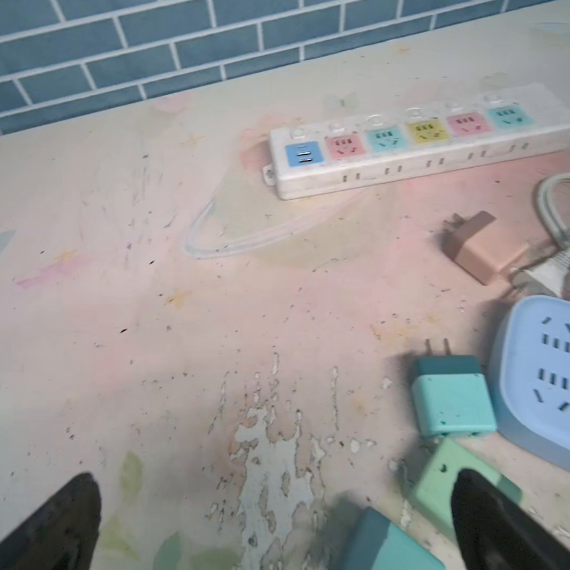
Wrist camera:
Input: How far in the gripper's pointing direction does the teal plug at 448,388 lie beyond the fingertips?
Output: The teal plug at 448,388: 4.3 in.
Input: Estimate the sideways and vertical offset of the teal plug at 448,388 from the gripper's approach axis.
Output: It's 4.3 in to the right and 3.0 in down in the gripper's frame.
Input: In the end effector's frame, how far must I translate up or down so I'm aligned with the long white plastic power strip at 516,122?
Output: It's 2.0 in up in the gripper's frame.
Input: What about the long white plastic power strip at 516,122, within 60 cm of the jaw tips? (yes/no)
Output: Yes.
